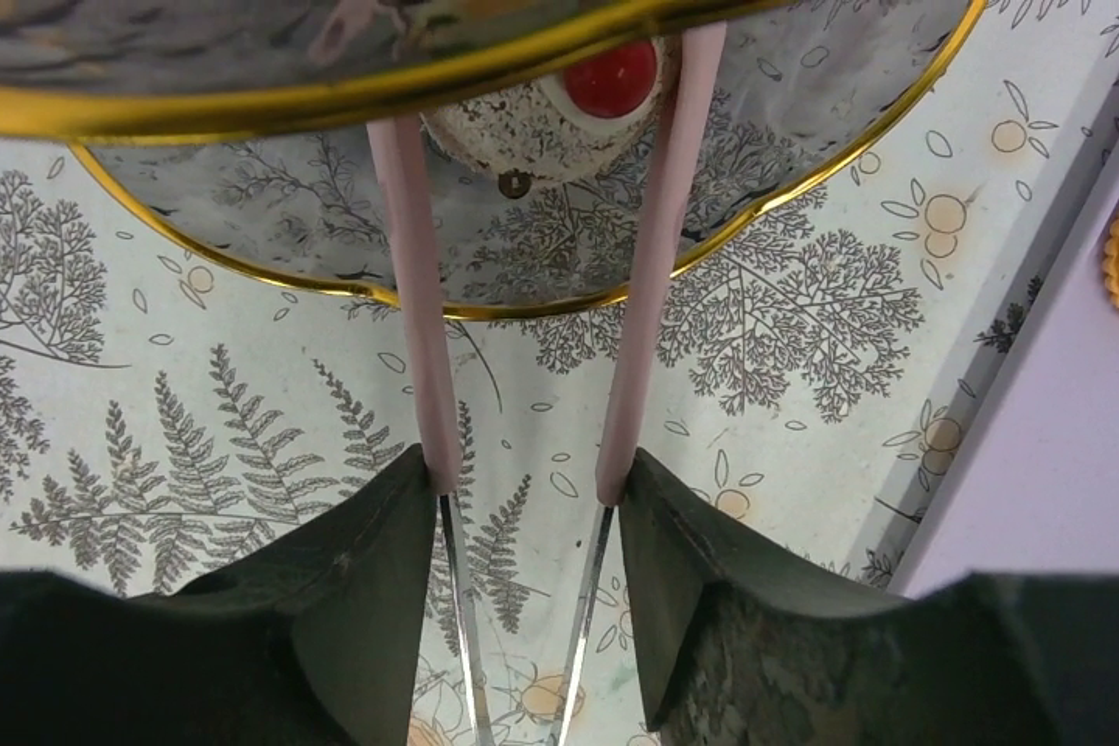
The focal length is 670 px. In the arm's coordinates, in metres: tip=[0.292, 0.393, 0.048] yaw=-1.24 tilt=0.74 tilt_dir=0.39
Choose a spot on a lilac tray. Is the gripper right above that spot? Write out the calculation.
Lilac tray: at (1059, 501)
Spot straight below the gripper: (538, 425)
Offset right in the picture: about 0.144 m
Offset up in the picture: about -0.020 m
Picture right, in the arm's axes = (cos(yaw), sin(yaw)) = (cos(-1.24), sin(-1.24)) = (0.325, -0.946)
Picture up, in the arm's axes = (-sin(yaw), cos(yaw)) = (0.946, 0.325)
Move = offset right * picture right + offset up * picture up = 0.144 * (0.325, -0.946) + (-0.020) * (0.946, 0.325) = (0.028, -0.143) m
New position = tip + move = (0.292, 0.393) + (0.028, -0.143) = (0.320, 0.250) m
Length of the move = sqrt(0.028^2 + (-0.143)^2) = 0.146 m
Lined up (within 0.02 m)? 0.146 >= 0.02, so no
